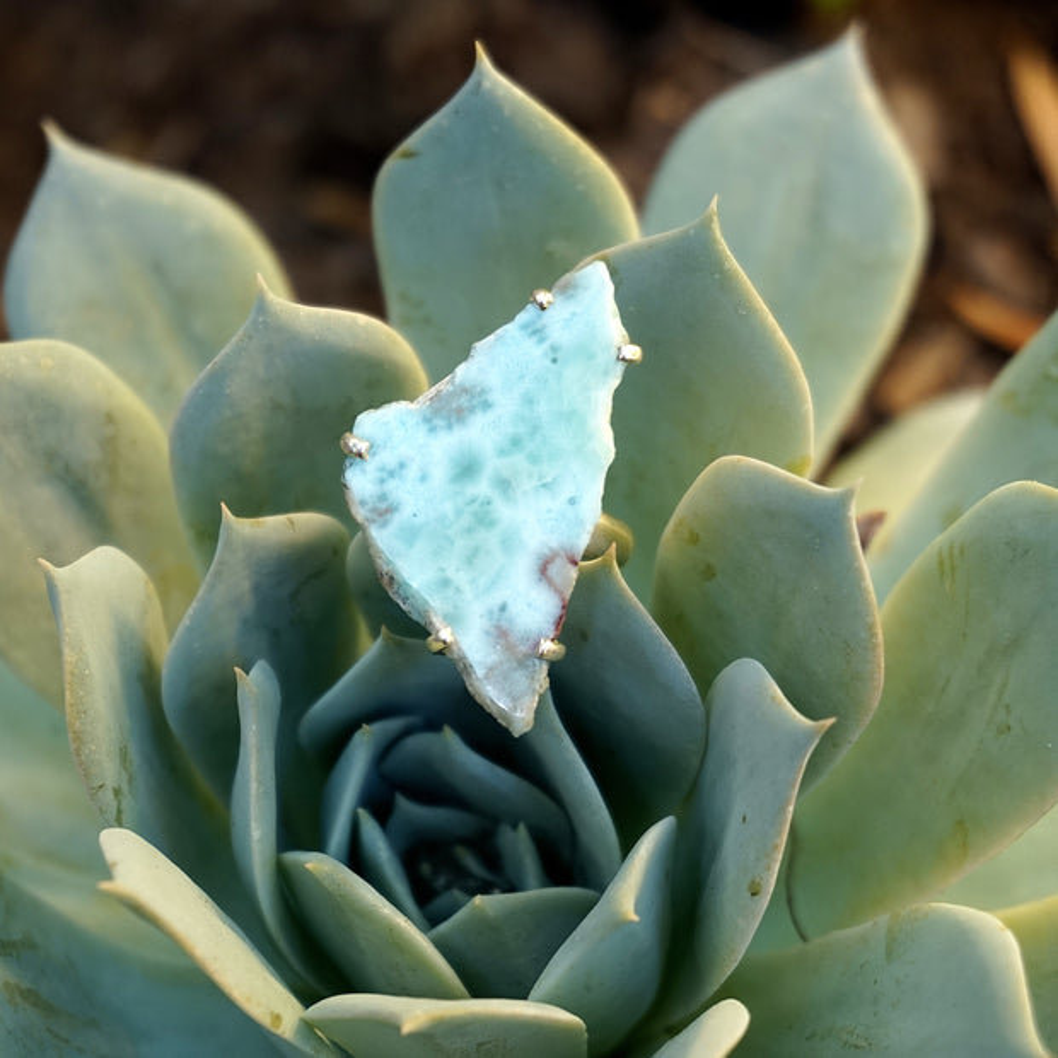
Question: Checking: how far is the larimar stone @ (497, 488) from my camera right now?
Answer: 18.6 centimetres or so.

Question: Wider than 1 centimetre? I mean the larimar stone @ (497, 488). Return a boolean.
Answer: True

